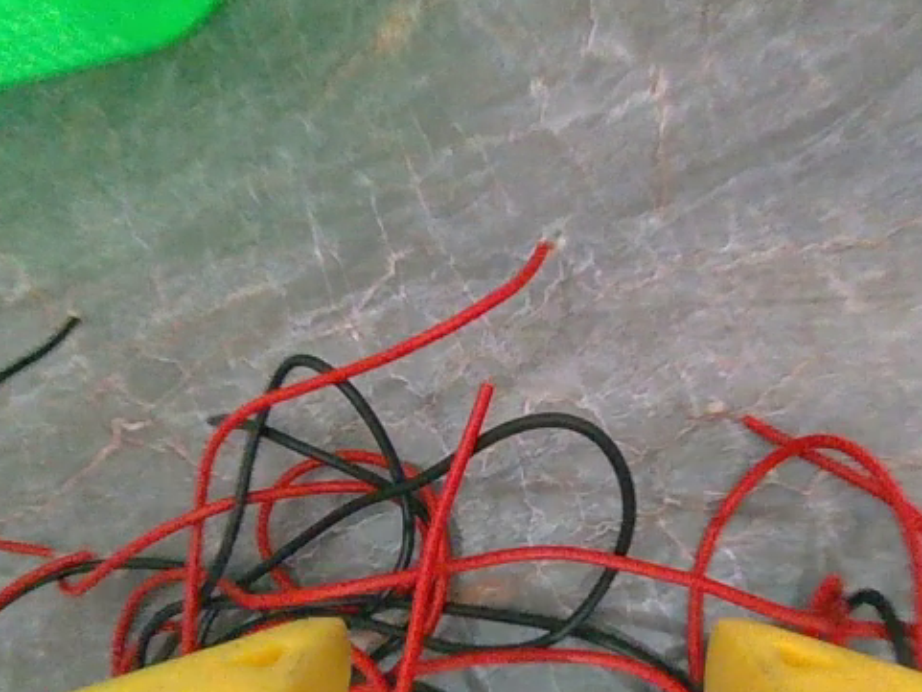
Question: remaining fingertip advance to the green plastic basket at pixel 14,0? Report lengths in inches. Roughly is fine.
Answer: 6 in.

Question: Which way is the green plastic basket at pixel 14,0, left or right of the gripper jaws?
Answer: Left.

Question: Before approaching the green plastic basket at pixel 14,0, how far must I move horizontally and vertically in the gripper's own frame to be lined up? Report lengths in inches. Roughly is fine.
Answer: Left by 5 in, then up by 3 in.

